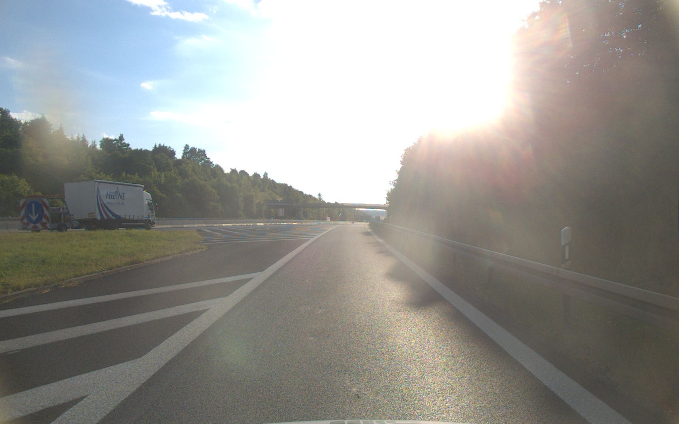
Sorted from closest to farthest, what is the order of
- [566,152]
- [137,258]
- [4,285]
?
[4,285] → [137,258] → [566,152]

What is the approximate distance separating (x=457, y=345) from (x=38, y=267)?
9958mm

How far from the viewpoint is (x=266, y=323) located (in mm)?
7611

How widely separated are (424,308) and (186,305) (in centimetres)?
375

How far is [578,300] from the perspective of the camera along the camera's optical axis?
7891 mm

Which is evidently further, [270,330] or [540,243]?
[540,243]

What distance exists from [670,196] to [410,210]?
2292 inches

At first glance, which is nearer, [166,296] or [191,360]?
[191,360]

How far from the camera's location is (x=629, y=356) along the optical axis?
20.0 feet

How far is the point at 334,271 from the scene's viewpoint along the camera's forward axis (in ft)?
48.1

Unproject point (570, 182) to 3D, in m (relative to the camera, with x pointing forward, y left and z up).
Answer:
(20.81, -8.24, 0.90)

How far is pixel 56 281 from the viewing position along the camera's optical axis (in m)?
11.1

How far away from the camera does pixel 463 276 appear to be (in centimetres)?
1313

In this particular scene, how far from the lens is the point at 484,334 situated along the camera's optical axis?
7280mm

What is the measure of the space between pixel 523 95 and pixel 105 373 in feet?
74.9

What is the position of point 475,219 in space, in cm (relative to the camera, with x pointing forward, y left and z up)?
(2864, -654, -53)

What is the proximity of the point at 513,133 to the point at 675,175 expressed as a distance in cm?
1223

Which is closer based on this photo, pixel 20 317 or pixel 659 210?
pixel 20 317

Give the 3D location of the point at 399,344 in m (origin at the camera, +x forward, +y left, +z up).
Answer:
(6.61, -0.62, -1.50)

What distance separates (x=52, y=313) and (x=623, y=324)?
26.2 feet

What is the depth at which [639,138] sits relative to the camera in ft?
43.8

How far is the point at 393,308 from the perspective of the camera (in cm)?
907

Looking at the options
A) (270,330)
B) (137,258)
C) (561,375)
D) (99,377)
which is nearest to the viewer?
(99,377)
